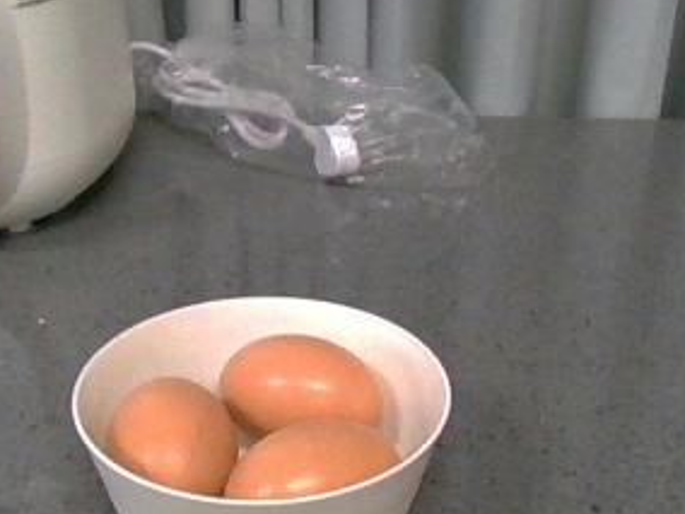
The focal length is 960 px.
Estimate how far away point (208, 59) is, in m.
0.686
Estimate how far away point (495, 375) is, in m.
0.404
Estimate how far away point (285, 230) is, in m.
0.538
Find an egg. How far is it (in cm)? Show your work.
Position in the image: (172, 433)
Edge pixels: (118, 407), (235, 459)
Apparent size = sqrt((235 - 118)^2 + (459 - 407)^2) = 128 px
True size: about 4.2 cm
Distance from the camera = focal length * true size / apparent size = 960 * 4.2 / 128 = 31.5 cm
